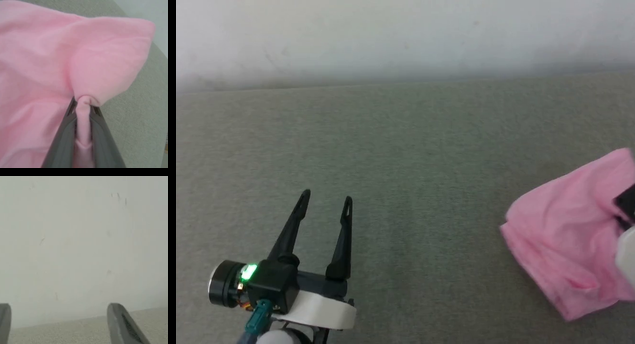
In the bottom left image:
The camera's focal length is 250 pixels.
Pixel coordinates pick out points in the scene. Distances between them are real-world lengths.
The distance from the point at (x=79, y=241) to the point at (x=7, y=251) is 5.9 inches.
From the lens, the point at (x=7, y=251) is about 19.4 inches away.
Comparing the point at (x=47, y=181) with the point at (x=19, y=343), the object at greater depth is the point at (x=47, y=181).
